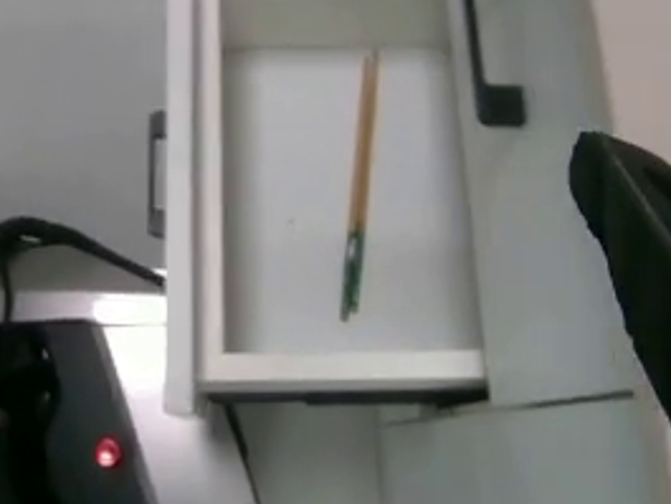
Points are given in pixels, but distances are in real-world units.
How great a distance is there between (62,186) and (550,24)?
2.633 feet

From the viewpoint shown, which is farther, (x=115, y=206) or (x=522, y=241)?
(x=115, y=206)

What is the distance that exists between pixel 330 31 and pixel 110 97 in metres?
0.48

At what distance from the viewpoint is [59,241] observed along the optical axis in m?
0.85

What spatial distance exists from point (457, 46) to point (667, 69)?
0.783 ft

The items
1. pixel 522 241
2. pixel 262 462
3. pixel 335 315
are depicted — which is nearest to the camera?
pixel 522 241

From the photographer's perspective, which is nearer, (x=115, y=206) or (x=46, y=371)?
(x=46, y=371)

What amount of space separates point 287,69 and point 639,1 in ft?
1.42

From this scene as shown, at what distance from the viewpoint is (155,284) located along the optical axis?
2.705 feet

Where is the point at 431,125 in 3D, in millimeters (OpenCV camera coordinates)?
(81, -112, 738)

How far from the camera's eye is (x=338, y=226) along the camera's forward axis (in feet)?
2.33

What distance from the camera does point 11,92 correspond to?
3.536ft

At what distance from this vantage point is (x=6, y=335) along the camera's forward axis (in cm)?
81.9

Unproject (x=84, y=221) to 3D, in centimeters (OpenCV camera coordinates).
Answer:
(-32.4, -3.9, 104.0)

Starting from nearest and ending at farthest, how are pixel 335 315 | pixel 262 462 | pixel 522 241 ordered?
pixel 522 241, pixel 335 315, pixel 262 462

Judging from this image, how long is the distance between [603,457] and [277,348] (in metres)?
0.35

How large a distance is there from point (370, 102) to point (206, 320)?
0.922 ft

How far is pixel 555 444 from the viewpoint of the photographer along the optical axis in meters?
0.43

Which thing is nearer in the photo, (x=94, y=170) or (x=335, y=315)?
(x=335, y=315)

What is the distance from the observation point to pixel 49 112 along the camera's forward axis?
1.07m

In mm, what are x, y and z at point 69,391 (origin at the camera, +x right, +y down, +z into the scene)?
(-262, 137, 801)

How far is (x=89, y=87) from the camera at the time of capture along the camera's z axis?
1.08m

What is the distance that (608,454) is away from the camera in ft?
1.21
